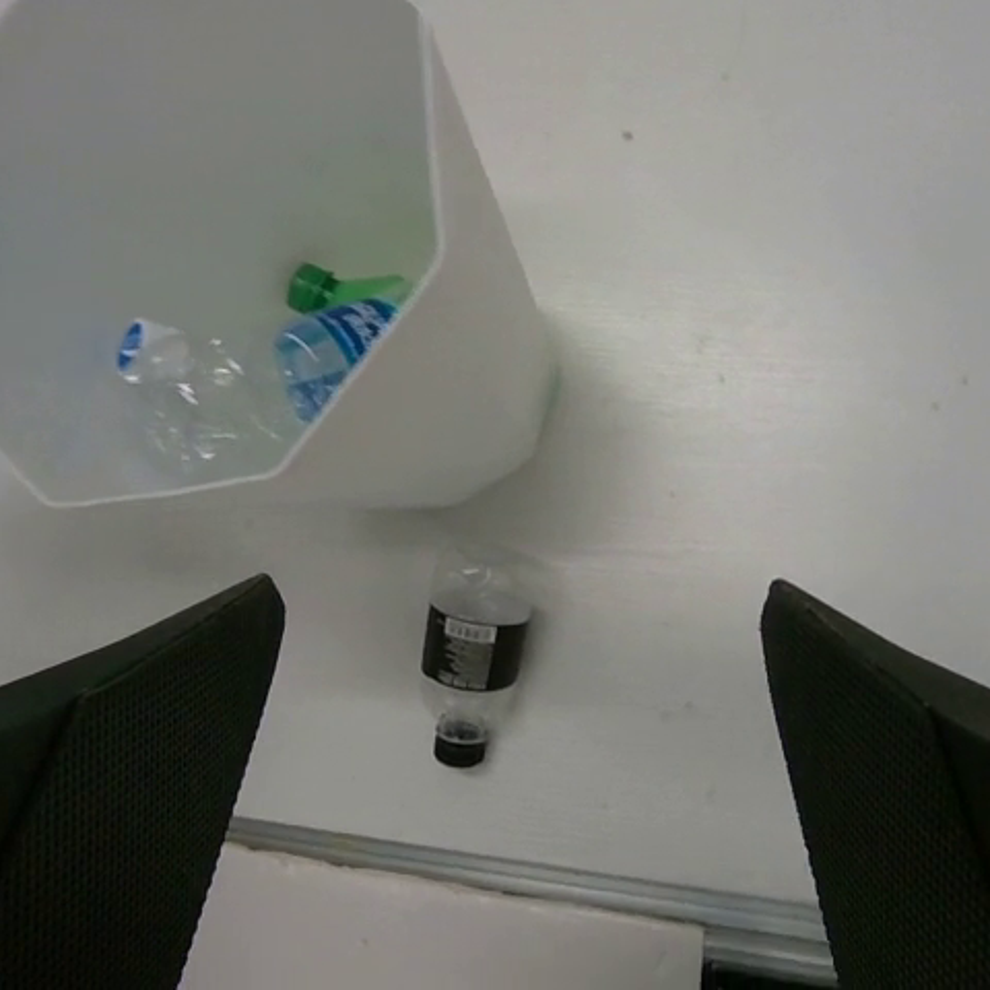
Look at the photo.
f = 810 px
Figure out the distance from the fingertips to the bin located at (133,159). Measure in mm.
324 mm
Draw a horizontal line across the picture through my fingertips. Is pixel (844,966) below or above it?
Below
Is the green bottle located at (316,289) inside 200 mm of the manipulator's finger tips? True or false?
False
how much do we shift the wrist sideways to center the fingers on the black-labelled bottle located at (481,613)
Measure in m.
0.036 m to the left
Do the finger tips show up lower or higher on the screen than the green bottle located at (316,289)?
Lower
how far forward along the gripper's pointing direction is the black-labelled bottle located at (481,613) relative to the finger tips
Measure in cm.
16.6 cm
